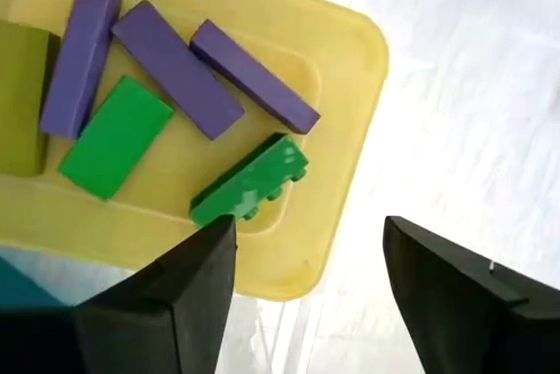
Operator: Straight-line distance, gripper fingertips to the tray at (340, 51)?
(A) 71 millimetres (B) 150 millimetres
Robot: B
